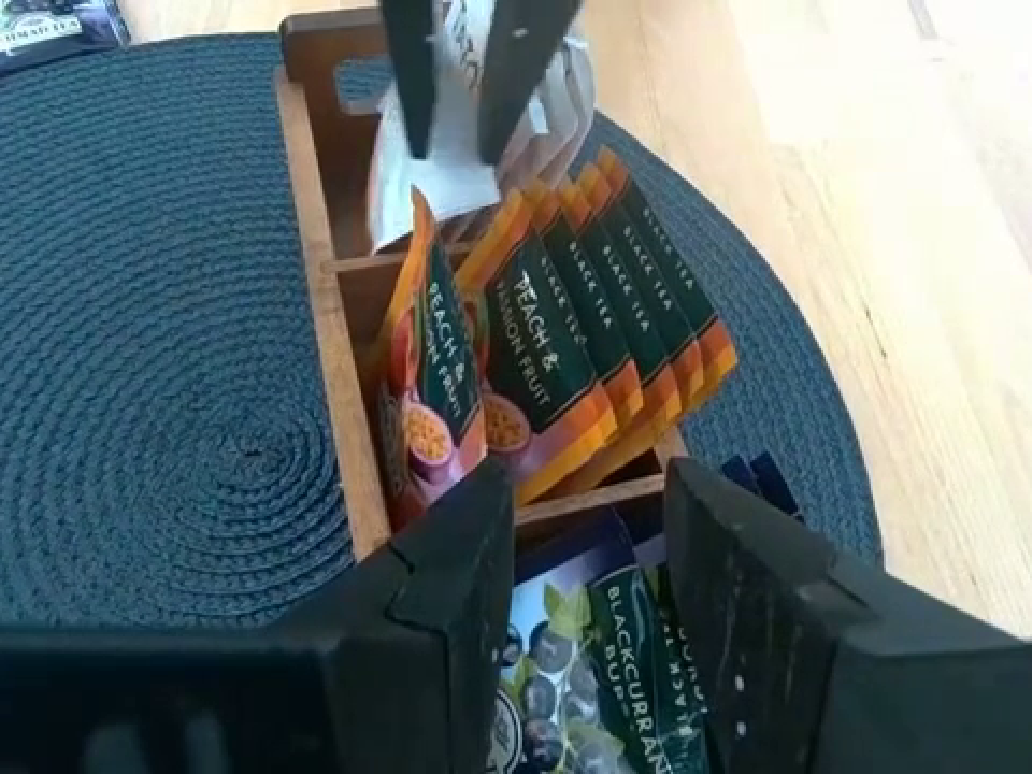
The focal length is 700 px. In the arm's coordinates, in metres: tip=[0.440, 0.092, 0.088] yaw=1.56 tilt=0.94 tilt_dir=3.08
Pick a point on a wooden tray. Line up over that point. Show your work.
Wooden tray: at (330, 39)
Where the gripper would land: (561, 606)
Offset right in the picture ≈ -0.071 m
Offset up in the picture ≈ 0.160 m
Picture right, in the arm's axes = (cos(yaw), sin(yaw)) = (cos(1.56), sin(1.56)) = (0.011, 1.000)
Picture up, in the arm's axes = (-sin(yaw), cos(yaw)) = (-1.000, 0.011)
Move = offset right × picture right + offset up × picture up = -0.071 × (0.011, 1.000) + 0.160 × (-1.000, 0.011) = (-0.161, -0.069) m
Target = tip + move = (0.440, 0.092) + (-0.161, -0.069) = (0.279, 0.023) m
Length of the move = √((-0.161)² + (-0.069)²) = 0.175 m
Lined up before moving (within 0.02 m)? 0.175 ≥ 0.02, so no
